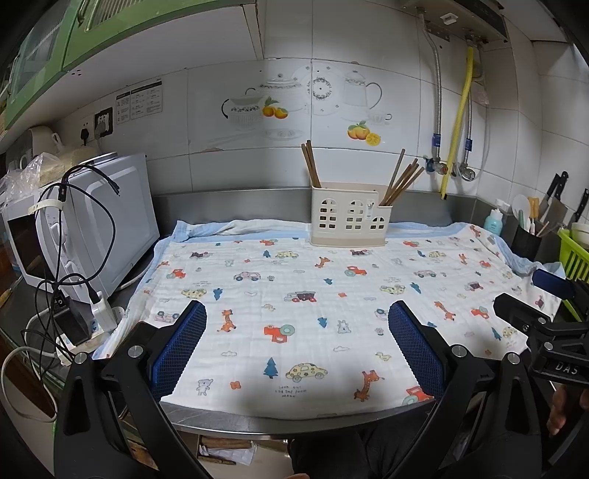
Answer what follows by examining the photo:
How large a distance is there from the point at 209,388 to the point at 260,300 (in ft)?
0.585

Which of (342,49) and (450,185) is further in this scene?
(450,185)

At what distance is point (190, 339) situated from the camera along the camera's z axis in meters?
0.087

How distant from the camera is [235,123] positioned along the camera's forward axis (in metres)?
0.519

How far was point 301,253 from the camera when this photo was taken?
20.25 inches

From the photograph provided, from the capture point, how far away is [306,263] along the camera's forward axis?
0.480 meters

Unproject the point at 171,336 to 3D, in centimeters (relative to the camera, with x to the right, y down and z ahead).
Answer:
(-5.0, 3.9, 7.4)

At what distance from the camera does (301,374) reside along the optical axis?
0.250 m

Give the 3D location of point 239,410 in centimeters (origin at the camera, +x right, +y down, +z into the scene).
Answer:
(-6.5, 19.6, 19.9)

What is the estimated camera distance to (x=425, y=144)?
1.893ft

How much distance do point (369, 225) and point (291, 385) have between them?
1.307ft

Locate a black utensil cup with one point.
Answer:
[526,240]

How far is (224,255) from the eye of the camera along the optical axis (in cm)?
49.8

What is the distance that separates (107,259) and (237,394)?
350 mm

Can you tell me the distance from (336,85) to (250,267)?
50.5cm

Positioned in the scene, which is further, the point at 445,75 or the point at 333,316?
the point at 445,75

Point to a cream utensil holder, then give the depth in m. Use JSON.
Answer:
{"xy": [348, 216], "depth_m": 0.508}

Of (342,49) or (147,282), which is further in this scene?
(342,49)

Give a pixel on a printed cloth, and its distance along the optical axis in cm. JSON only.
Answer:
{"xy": [313, 295], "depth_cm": 39.0}

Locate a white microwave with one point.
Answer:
(92, 221)

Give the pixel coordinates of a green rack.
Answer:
(574, 258)

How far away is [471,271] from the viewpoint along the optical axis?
0.430 meters
